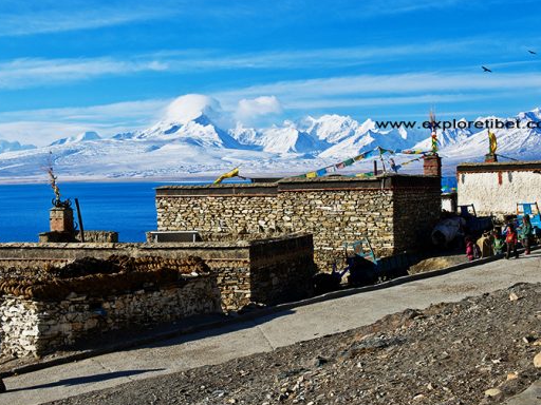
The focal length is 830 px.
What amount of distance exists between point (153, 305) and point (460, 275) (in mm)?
9299

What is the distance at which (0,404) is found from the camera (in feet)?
42.9

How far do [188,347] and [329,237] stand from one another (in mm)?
13472

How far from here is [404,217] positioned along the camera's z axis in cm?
2869

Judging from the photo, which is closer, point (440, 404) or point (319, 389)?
point (440, 404)

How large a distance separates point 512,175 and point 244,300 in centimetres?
2171

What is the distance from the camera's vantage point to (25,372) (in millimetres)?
14979

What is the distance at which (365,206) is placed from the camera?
28.4m

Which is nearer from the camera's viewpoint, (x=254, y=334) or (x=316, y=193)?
(x=254, y=334)

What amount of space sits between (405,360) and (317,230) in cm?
1767

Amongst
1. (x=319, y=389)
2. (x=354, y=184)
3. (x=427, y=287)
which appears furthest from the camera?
(x=354, y=184)

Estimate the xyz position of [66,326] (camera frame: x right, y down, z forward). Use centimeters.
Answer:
(-392, 238, 1592)

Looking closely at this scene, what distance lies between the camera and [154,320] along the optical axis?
57.2 ft

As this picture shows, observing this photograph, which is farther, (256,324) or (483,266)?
(483,266)

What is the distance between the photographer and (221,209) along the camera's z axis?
1244 inches

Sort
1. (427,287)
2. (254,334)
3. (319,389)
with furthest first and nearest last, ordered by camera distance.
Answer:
(427,287) > (254,334) > (319,389)

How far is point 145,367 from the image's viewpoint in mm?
14877

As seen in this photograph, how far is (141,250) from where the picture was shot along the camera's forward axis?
22.4 metres

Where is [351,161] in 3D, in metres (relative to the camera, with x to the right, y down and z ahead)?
(4.09, -2.06, 42.34)

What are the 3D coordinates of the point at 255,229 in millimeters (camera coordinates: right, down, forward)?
(-571, 1003, 31021)

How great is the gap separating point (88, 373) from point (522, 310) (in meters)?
7.53

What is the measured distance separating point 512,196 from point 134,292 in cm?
2635

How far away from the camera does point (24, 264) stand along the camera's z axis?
23497 mm
